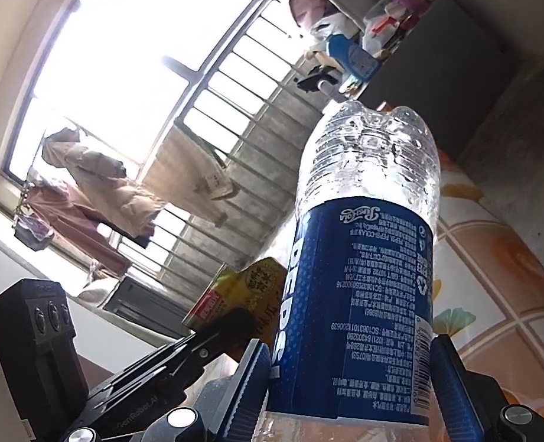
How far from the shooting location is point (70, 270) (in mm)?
2777

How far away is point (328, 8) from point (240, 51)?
3.102ft

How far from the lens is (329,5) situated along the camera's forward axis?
1446 mm

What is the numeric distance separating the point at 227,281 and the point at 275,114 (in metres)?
2.360

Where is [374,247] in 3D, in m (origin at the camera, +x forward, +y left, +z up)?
(0.109, -0.032, -0.008)

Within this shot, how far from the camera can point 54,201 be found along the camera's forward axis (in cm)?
215.1

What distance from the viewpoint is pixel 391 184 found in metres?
0.124

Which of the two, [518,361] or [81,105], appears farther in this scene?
[81,105]

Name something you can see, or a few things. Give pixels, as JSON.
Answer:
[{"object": "empty clear plastic bottle", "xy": [362, 283]}]

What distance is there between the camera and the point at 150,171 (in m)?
2.516

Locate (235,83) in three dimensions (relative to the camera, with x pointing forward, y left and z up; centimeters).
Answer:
(236.0, 28.2, 93.6)

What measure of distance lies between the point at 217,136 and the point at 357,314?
2524mm

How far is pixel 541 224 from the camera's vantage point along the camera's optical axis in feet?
2.146

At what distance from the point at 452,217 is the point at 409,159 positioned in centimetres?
15.0

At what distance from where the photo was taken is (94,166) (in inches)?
76.70

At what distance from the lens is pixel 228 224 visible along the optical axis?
9.050 ft

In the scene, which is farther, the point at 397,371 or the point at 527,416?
the point at 397,371

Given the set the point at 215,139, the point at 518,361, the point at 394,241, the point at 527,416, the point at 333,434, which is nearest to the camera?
the point at 527,416
